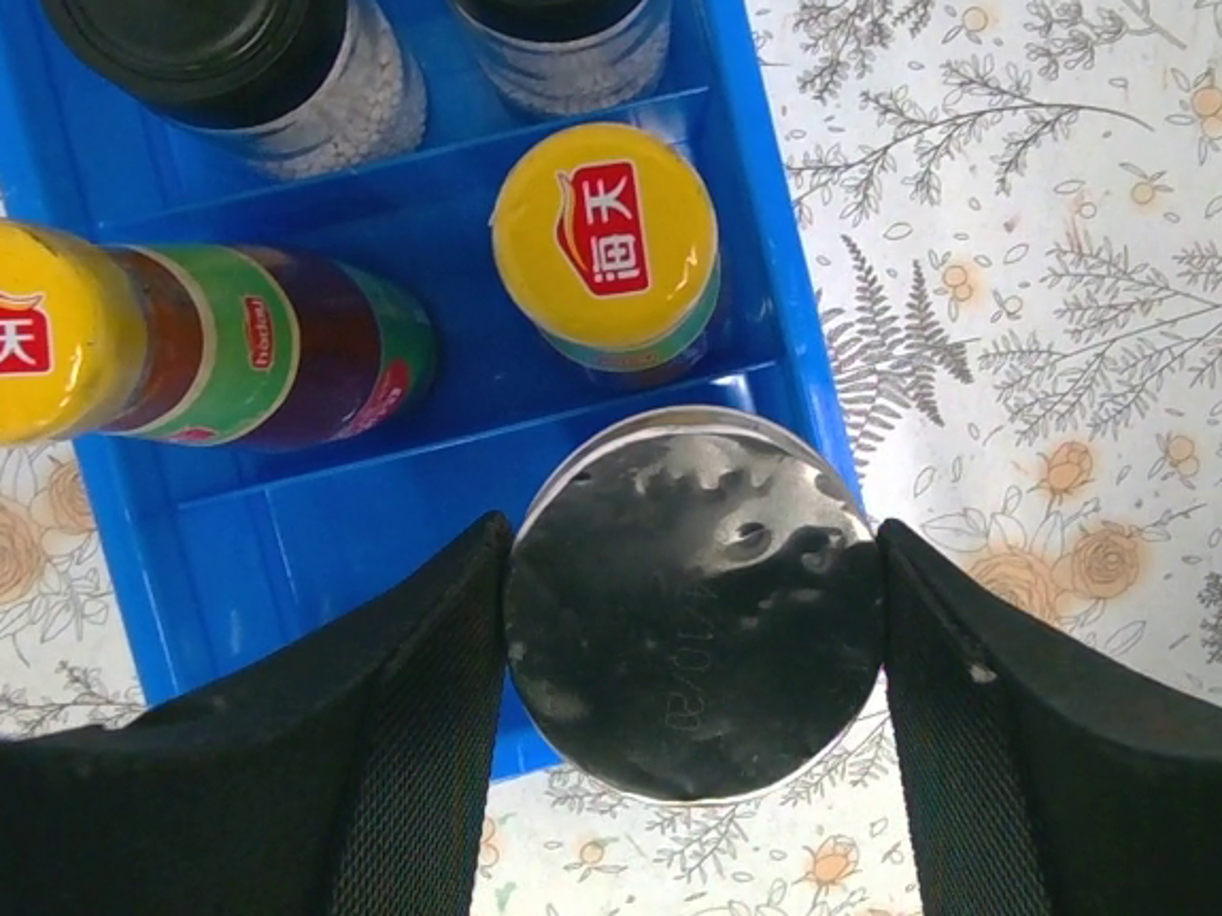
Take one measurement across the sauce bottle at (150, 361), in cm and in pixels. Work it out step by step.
Real size ~ 3.3 cm
Edge pixels: (149, 436), (153, 247)
Apparent size = sqrt((153 - 149)**2 + (436 - 247)**2) = 189 px
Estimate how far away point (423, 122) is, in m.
0.307
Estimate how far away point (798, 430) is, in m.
0.255
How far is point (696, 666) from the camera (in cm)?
13.1
